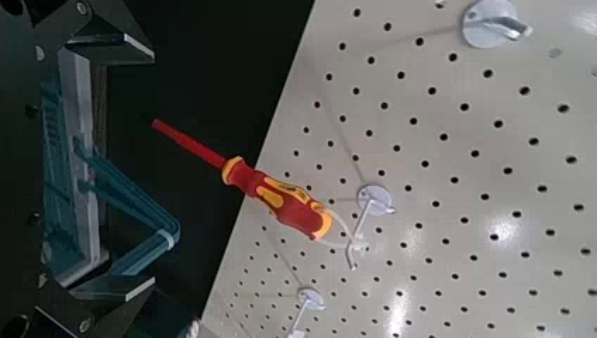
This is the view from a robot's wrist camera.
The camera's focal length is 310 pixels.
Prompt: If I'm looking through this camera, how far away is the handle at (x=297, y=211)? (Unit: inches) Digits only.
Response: 9.4

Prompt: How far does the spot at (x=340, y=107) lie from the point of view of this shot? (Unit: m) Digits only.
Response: 0.291

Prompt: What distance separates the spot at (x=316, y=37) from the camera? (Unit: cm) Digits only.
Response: 27.7

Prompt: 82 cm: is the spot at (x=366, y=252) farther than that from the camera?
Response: no

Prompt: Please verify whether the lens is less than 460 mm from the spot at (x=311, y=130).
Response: yes

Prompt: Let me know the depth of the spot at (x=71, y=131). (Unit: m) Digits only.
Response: 0.262

